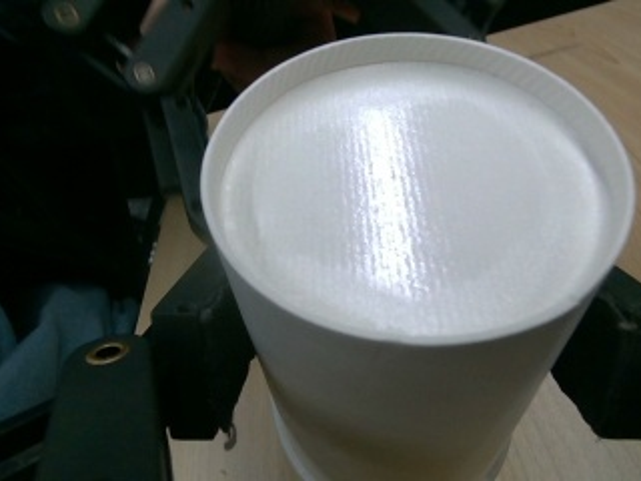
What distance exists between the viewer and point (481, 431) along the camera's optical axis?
68 mm

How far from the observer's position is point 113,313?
0.31m

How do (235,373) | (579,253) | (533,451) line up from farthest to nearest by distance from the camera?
(533,451), (235,373), (579,253)

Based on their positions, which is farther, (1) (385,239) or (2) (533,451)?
(2) (533,451)

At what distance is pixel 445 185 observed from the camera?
0.07 meters

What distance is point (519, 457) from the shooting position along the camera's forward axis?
0.554 feet

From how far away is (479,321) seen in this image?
5.4cm

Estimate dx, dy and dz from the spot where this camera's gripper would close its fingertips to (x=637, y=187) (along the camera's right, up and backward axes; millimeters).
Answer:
(176, 39, -138)

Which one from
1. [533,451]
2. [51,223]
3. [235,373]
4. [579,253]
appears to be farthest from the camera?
[51,223]

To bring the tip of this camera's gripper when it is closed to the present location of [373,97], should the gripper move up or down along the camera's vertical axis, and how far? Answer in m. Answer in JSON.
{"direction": "up", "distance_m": 0.032}

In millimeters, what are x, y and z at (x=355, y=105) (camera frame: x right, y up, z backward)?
(6, 24, -77)

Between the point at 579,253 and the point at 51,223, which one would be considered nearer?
the point at 579,253

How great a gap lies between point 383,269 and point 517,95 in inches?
1.63

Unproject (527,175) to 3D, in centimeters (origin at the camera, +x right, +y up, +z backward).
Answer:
(3.2, 1.0, -6.5)

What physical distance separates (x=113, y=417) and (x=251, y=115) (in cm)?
5.0

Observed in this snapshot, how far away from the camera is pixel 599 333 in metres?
0.07

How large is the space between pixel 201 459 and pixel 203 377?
160 mm

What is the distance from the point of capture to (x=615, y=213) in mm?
59

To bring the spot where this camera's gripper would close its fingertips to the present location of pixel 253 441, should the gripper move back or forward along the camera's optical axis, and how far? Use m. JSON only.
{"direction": "forward", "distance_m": 0.095}

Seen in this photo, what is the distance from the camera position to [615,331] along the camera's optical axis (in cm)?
6.7

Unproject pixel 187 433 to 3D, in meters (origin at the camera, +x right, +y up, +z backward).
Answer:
(-0.022, -0.033, -0.076)

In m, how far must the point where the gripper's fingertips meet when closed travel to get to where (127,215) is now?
0.34

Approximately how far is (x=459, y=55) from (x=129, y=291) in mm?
322

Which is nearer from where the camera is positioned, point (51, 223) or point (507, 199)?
point (507, 199)

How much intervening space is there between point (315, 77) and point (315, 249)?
0.04 m

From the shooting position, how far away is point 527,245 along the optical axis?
0.06 m
